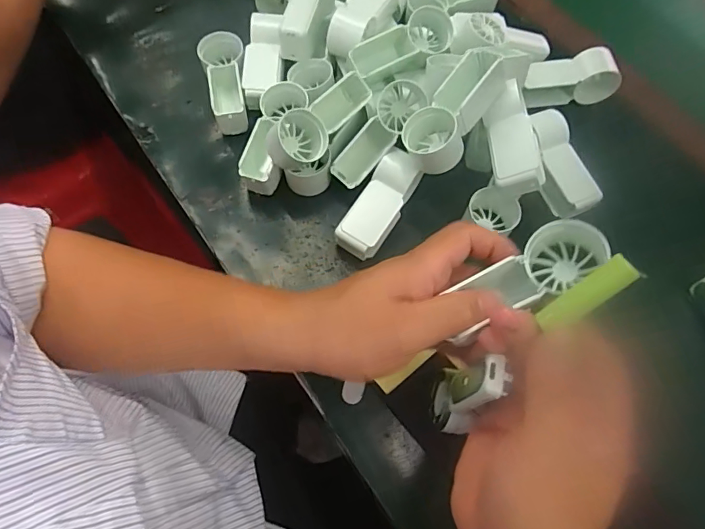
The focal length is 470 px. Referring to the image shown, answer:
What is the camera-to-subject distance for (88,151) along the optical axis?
0.699m

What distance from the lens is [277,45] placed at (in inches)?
16.89

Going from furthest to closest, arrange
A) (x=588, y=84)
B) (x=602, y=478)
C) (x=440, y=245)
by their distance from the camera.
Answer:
(x=588, y=84) → (x=440, y=245) → (x=602, y=478)

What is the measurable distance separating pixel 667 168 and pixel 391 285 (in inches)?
13.65

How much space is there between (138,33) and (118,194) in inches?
13.19

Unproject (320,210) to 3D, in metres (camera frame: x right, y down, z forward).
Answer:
(-0.027, -0.046, 0.400)

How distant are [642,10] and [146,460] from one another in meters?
0.668

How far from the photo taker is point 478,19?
1.340ft

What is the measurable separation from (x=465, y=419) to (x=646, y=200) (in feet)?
0.984

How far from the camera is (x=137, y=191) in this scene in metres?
0.741

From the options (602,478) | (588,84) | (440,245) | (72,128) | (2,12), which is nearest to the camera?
(602,478)

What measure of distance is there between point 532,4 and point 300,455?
53.6cm

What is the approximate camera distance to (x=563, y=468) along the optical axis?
0.670ft

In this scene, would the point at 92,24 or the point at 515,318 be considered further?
the point at 92,24

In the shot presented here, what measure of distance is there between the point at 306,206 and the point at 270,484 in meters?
0.268

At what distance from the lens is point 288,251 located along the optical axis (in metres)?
0.379

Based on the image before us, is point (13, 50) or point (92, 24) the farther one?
point (92, 24)

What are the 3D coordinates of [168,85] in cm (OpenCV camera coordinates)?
(-17.9, -17.4, 46.1)

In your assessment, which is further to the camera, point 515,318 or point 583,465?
point 515,318

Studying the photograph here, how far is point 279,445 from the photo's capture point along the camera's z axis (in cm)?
46.3

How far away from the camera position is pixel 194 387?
18.24 inches

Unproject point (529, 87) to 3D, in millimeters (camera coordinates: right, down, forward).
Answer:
(159, -159, 424)

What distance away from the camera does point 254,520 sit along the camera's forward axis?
0.345 m
